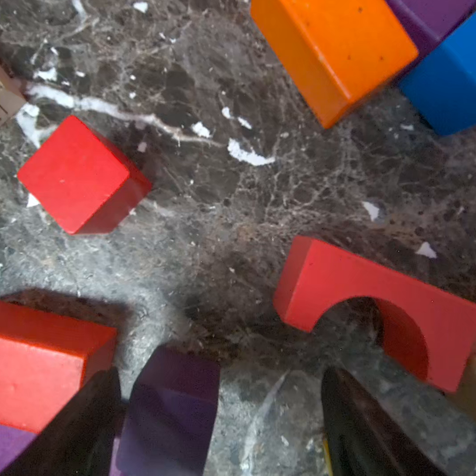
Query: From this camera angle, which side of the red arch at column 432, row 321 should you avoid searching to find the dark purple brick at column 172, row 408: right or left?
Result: right
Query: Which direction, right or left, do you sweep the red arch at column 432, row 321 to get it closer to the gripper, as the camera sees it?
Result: left
